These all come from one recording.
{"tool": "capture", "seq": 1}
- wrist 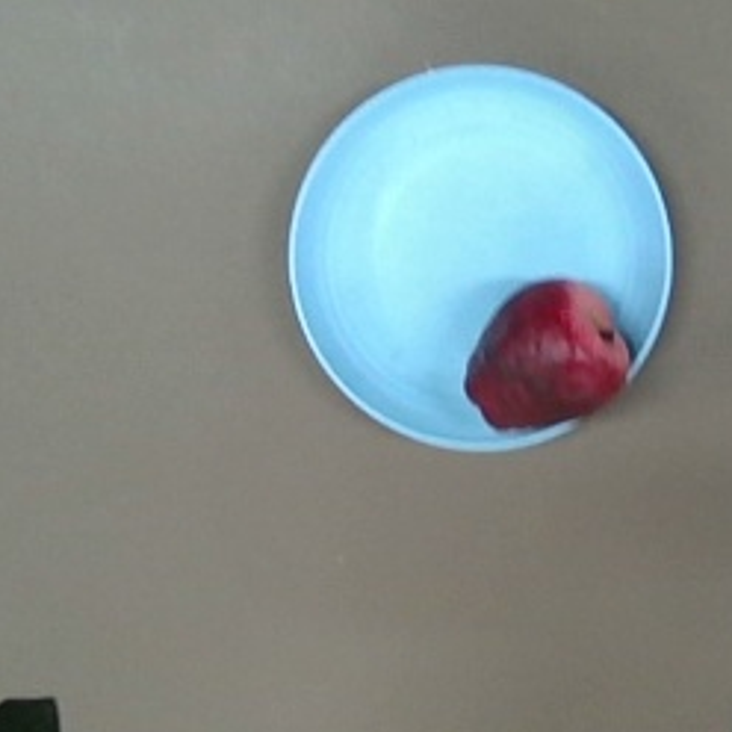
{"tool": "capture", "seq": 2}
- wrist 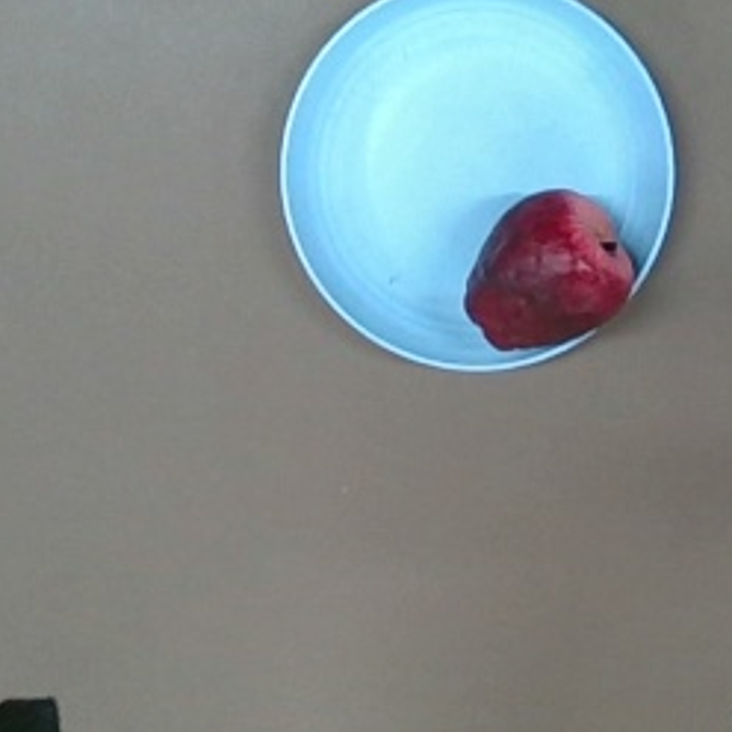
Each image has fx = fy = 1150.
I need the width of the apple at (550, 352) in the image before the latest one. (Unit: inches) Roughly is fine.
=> 3
